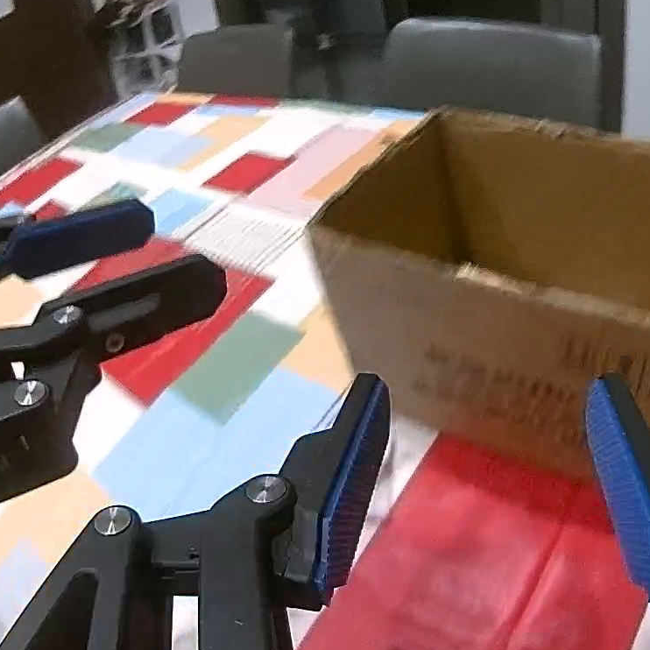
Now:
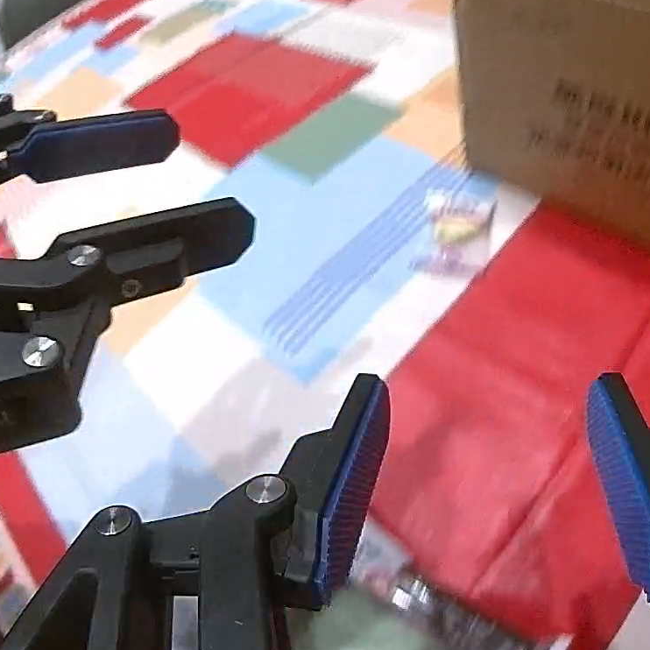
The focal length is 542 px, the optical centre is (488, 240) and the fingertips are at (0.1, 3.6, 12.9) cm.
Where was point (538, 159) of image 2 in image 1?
[426, 402]
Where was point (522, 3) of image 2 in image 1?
[377, 276]
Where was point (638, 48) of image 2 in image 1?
[497, 323]
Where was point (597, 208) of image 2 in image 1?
[492, 440]
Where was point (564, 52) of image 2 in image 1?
[427, 321]
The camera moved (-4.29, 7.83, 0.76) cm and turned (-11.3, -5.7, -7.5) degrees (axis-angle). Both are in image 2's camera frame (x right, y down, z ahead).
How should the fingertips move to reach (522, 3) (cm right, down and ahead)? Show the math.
In image 1: (377, 276)
Lens distortion: too large to triangulate
Depth ≈ 24.8 cm
Right of the camera ≈ 1.7 cm
Down from the camera ≈ -11.7 cm
From the fingertips = (right, down, depth) − fingertips = (1.7, -11.7, 24.8) − (0.1, 3.6, 12.9) = (1.6, -15.3, 11.9) cm
If I closed now, would that point be between the fingertips? no
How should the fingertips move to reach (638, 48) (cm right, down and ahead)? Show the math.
In image 1: (497, 323)
Lens distortion: too large to triangulate
Depth ≈ 22.9 cm
Right of the camera ≈ 6.8 cm
Down from the camera ≈ -8.7 cm
From the fingertips = (right, down, depth) − fingertips = (6.8, -8.7, 22.9) − (0.1, 3.6, 12.9) = (6.7, -12.3, 10.0) cm
If I closed now, would that point be between the fingertips? no
